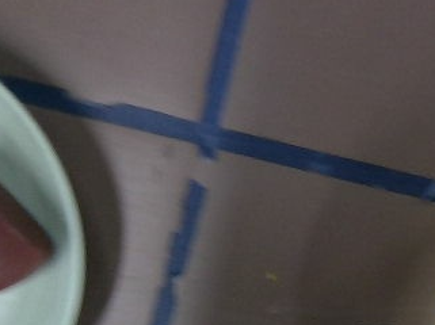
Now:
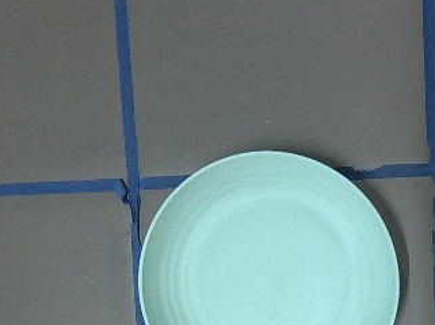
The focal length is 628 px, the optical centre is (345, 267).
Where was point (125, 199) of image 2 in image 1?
out of view
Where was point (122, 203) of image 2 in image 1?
out of view
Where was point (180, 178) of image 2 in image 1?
out of view
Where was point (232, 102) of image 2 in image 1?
out of view
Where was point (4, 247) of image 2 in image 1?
out of view
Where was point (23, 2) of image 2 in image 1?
out of view
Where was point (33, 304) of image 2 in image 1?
out of view
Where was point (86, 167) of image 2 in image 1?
out of view
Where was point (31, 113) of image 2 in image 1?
out of view
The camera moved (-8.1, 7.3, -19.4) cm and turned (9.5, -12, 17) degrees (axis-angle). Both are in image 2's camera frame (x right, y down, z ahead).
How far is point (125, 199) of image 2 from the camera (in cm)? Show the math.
Match in image 1: out of view, so can't triangulate
Depth by eye ≈ 50.9 cm
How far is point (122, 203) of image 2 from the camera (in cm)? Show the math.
Match in image 1: out of view, so can't triangulate
Depth by eye ≈ 51.0 cm
